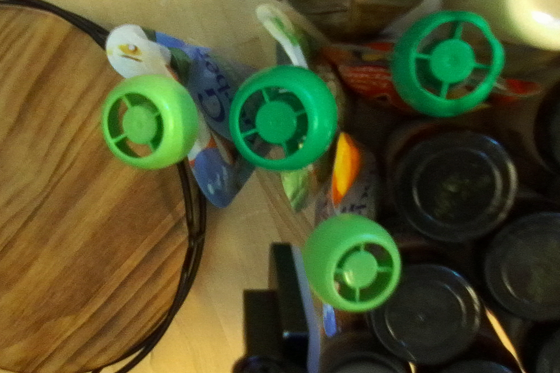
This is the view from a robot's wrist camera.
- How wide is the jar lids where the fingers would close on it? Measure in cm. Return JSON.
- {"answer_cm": 4.3}
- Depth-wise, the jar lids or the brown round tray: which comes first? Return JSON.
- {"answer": "jar lids"}
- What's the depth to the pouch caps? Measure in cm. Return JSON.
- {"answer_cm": 19.0}
